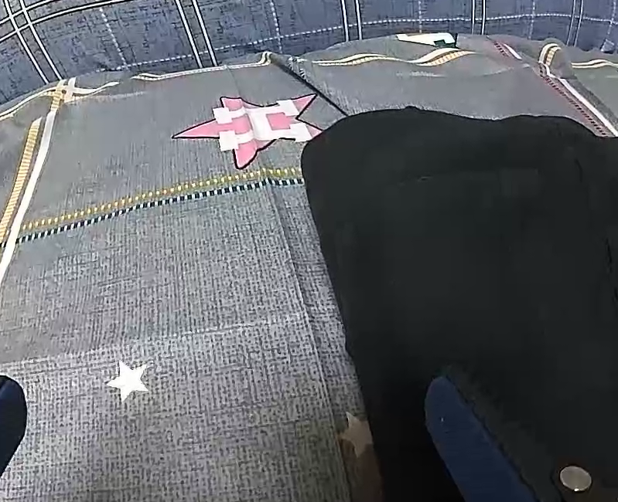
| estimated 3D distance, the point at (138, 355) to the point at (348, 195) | 10.2 centimeters |
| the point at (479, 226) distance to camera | 15.5 centimeters |
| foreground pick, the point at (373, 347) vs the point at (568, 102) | the point at (373, 347) |
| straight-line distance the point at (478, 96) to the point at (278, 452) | 28.8 centimeters |
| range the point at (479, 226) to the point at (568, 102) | 25.2 centimeters |
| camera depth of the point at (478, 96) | 32.9 centimeters |
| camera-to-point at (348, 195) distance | 17.3 centimeters |
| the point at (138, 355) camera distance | 17.7 centimeters |
